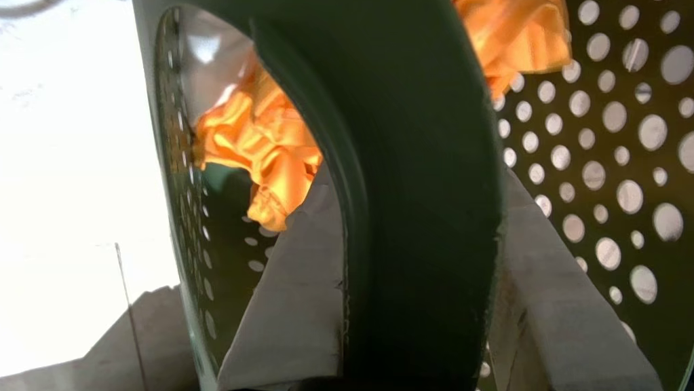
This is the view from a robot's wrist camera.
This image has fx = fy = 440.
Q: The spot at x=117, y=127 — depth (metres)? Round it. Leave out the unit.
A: 0.38
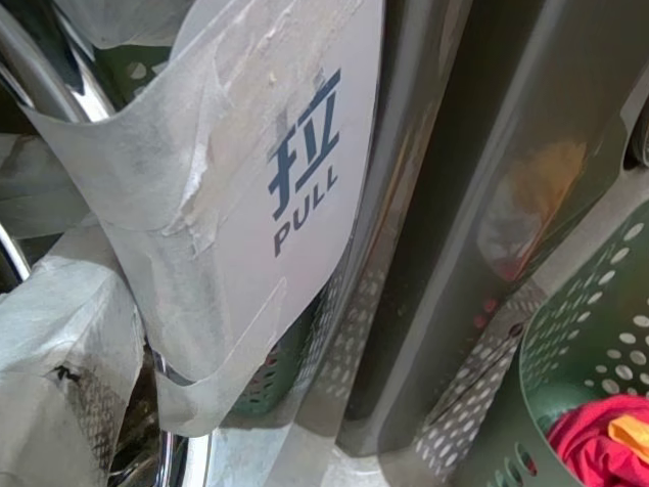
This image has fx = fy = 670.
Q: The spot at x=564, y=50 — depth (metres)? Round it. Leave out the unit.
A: 0.25
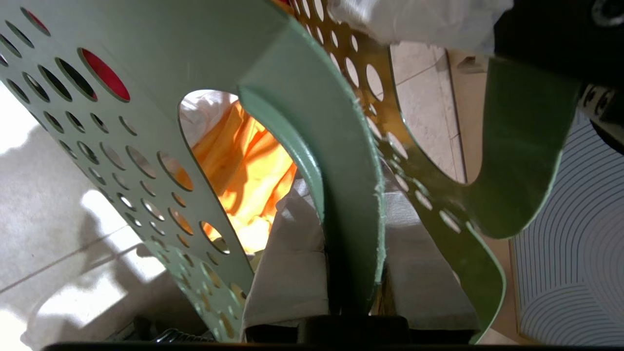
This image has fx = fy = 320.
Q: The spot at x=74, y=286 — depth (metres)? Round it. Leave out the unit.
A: 0.45
